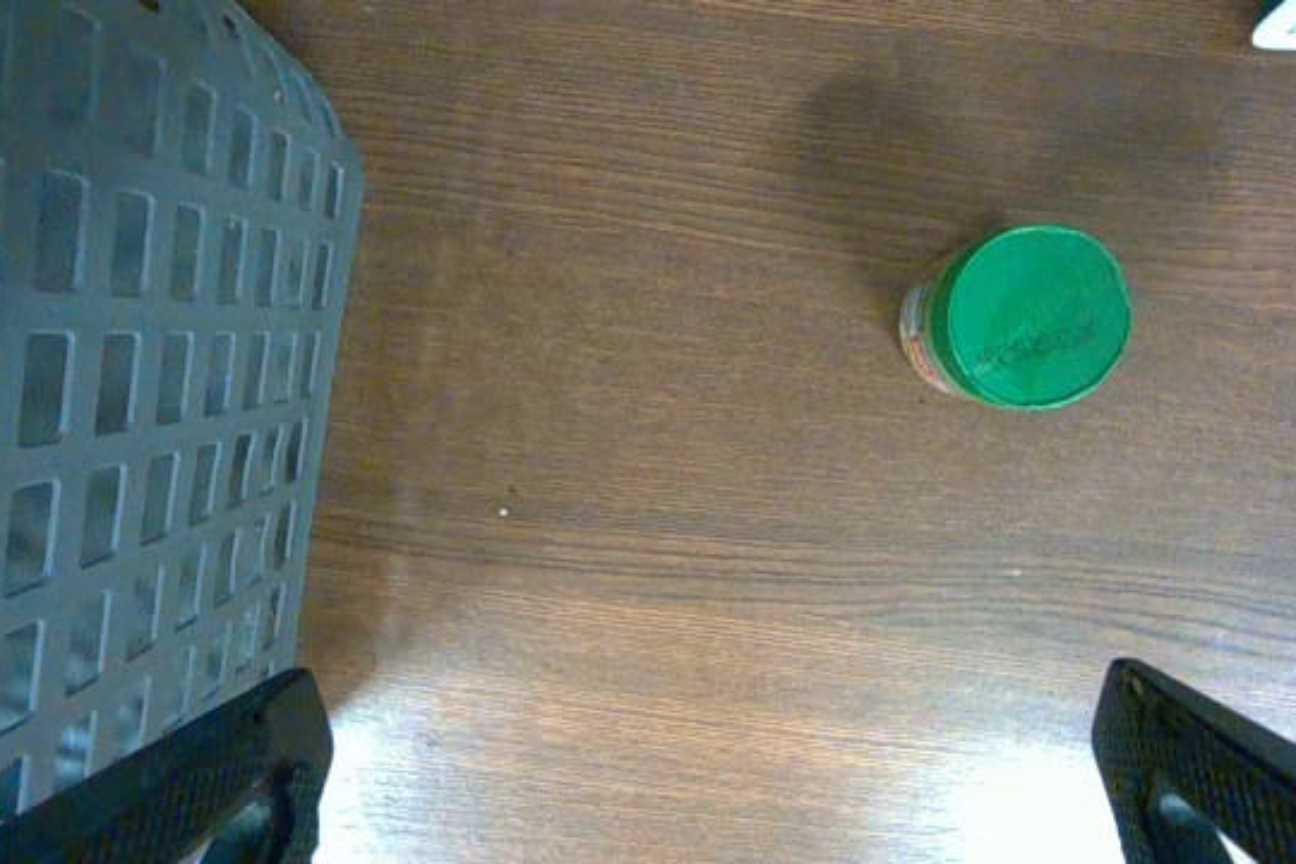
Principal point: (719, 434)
> Assuming the axes x right, y down, z forward, what is the location of the green lid in meters relative to the camera?
(0.112, -0.044, 0.277)
